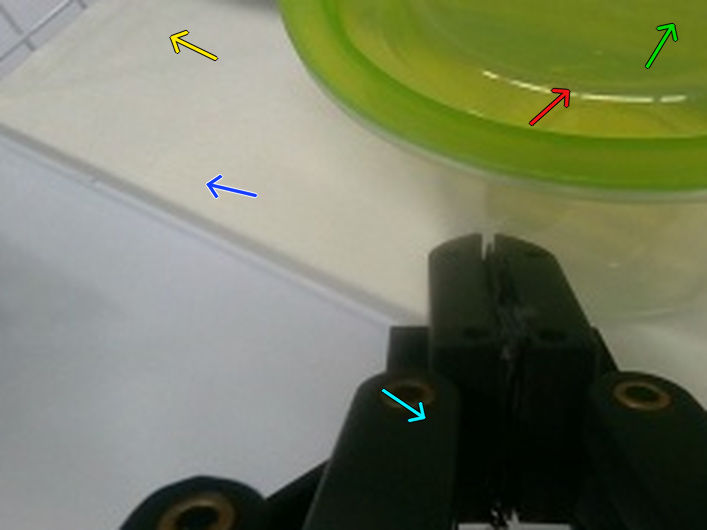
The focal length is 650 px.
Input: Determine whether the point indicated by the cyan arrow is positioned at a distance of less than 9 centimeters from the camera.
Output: Yes.
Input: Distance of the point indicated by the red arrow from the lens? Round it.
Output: 16 centimeters.
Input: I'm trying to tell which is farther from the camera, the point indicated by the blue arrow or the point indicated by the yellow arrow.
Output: The point indicated by the yellow arrow.
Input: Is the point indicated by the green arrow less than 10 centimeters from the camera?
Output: No.
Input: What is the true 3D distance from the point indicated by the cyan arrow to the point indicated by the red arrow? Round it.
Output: 12 centimeters.
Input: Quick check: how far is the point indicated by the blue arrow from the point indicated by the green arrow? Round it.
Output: 13 centimeters.
